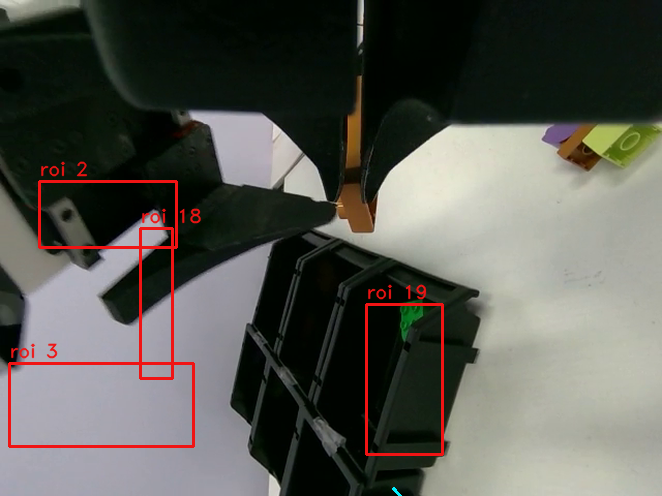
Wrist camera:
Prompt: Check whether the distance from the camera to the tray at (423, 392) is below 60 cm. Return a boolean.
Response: True

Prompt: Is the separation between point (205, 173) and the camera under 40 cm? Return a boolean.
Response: True

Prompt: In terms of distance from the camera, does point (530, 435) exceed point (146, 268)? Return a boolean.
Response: True

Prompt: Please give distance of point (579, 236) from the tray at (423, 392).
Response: 17.4 cm.

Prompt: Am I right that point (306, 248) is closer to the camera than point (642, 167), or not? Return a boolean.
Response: False

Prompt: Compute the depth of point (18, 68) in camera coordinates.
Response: 11.4 cm.

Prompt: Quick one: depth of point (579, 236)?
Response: 29.8 cm.

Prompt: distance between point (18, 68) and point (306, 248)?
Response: 53.2 cm.

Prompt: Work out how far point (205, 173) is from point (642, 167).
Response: 28.3 cm.

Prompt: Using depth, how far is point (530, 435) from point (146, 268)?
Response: 29.3 cm.

